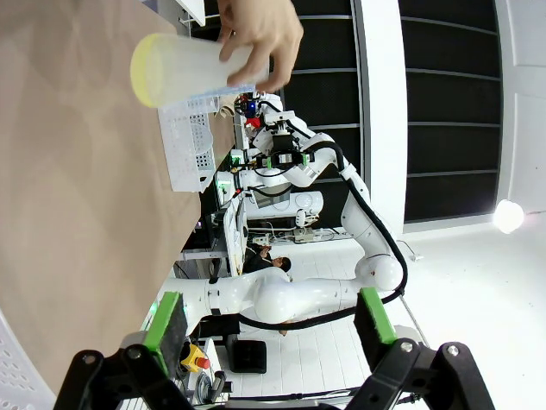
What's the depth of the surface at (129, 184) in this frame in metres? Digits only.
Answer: 0.50
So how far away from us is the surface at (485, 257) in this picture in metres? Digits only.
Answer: 3.94
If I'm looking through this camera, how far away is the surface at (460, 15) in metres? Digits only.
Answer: 3.73
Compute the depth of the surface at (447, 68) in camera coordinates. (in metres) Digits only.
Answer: 4.04
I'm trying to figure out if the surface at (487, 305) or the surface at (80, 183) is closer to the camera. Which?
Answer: surface at (80, 183)
